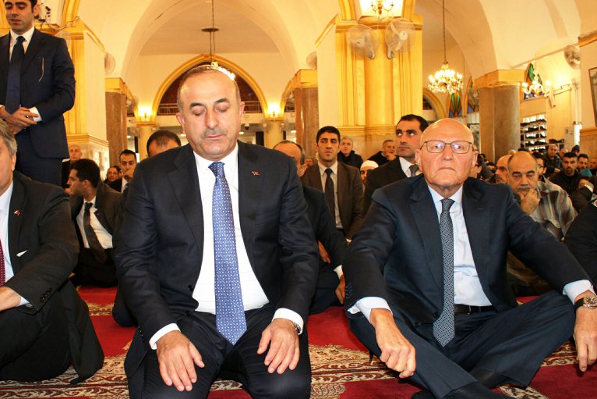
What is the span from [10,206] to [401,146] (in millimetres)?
3544

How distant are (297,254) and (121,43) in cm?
1418

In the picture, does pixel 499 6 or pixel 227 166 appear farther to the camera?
pixel 499 6

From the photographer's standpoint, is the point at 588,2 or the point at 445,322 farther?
the point at 588,2

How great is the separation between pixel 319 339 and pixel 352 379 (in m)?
0.84

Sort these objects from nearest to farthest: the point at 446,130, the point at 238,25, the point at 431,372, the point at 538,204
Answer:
the point at 431,372 → the point at 446,130 → the point at 538,204 → the point at 238,25

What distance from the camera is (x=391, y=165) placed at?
548cm

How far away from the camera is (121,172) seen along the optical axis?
8.96 m

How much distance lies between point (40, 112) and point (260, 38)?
65.3 feet

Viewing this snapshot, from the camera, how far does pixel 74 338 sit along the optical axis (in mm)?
2702

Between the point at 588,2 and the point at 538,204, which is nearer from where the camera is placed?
the point at 538,204

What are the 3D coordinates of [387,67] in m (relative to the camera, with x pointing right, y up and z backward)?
(1.43, 2.12, -10.49)

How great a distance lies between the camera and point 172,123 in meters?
27.4

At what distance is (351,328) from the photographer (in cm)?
250

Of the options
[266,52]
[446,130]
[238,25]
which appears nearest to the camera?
[446,130]

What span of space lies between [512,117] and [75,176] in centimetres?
1164

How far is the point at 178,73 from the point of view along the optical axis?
24.5 m

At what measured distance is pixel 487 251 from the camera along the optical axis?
2.56 metres

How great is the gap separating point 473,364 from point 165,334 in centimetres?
123

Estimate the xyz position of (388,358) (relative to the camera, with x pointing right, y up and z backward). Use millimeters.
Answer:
(294, -520, -2096)

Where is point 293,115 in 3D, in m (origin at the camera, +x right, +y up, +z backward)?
(-0.22, 3.49, -26.73)

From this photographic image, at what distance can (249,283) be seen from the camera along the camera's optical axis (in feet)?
8.03

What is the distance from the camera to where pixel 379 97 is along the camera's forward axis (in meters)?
10.5
